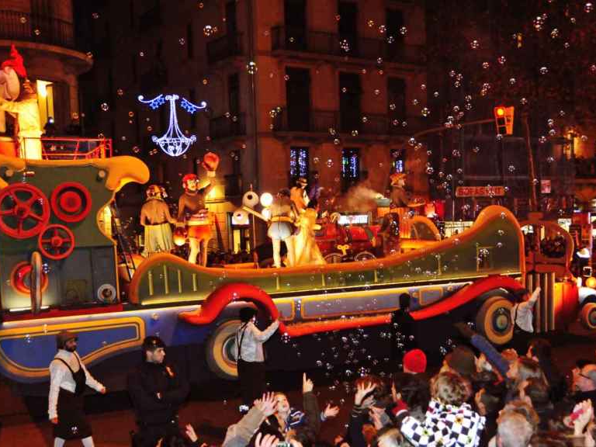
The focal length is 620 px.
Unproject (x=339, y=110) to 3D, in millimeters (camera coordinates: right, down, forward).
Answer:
(1779, -4826, 26633)

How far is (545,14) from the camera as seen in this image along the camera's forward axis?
19.6 metres

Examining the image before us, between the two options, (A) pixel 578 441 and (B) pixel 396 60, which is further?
(B) pixel 396 60

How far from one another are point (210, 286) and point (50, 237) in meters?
2.42

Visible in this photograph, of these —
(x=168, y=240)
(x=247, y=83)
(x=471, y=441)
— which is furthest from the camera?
(x=247, y=83)

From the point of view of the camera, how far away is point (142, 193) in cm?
3245

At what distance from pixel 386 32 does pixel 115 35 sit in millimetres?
15859

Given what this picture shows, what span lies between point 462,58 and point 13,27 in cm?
1758

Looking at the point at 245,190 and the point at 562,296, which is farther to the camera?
the point at 245,190

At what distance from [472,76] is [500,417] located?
2362 cm

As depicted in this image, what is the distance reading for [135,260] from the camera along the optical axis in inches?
446

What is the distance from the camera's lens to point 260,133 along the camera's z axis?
24.9 m

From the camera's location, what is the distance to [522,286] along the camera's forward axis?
1170 centimetres

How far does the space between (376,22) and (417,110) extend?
4439 mm

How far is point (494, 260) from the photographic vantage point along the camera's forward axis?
11.8 m

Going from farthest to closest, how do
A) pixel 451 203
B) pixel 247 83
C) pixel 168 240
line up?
1. pixel 451 203
2. pixel 247 83
3. pixel 168 240

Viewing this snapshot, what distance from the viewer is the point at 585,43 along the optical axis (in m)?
20.1

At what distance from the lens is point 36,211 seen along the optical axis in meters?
8.89

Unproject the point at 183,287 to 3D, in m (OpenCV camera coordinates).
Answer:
(-1.75, 0.98, 9.59)

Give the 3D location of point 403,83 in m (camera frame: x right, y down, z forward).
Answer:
(4.89, -6.46, 28.66)

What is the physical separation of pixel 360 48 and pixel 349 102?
2339 millimetres

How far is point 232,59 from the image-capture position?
989 inches

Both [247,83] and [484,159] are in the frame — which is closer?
[247,83]
